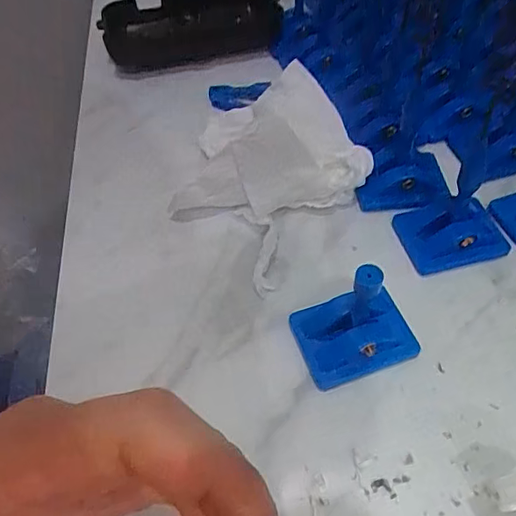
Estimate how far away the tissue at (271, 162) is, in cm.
24.9
